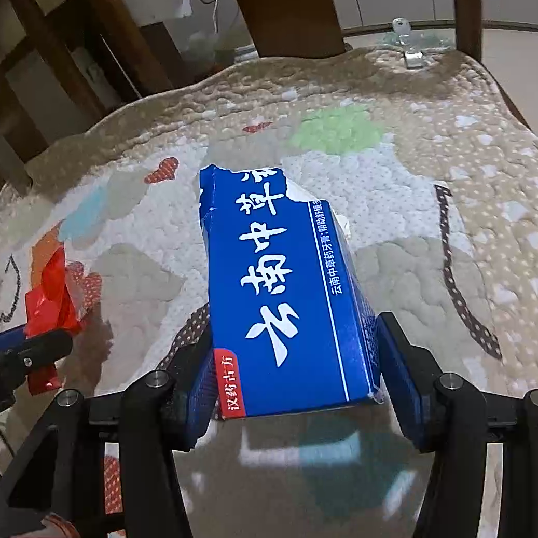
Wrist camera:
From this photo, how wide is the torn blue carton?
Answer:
roughly 4.7 cm
